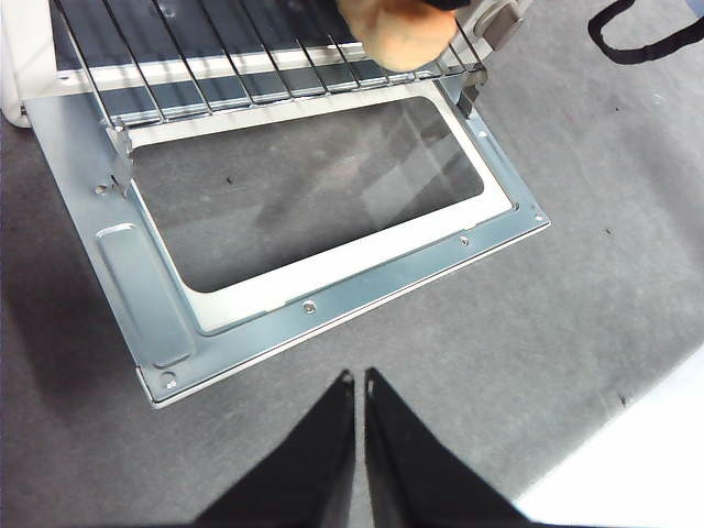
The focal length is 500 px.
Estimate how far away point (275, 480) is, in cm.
7.4
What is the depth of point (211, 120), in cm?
29.0
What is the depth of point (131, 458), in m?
0.236
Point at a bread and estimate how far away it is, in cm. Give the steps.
Pixel: (404, 33)
Edge pixels: (354, 35), (453, 35)
Span in the image = 453 - 354 = 99 px
True span ≈ 5.8 cm
Distance = focal length × true span / span in the image = 500 × 5.8 / 99 = 29.3 cm
